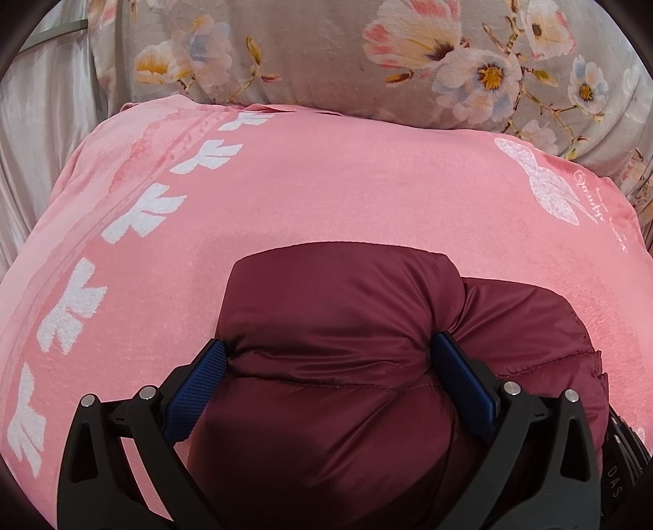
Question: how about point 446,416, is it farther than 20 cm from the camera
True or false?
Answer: False

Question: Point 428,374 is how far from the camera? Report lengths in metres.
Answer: Its depth is about 0.100 m.

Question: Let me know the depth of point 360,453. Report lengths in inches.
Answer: Its depth is about 2.9 in.

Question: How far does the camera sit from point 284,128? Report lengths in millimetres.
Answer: Point 284,128 sits about 393 mm away.

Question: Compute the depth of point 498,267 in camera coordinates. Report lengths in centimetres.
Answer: Maybe 19.5 cm.

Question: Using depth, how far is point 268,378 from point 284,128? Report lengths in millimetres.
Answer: approx 418 mm

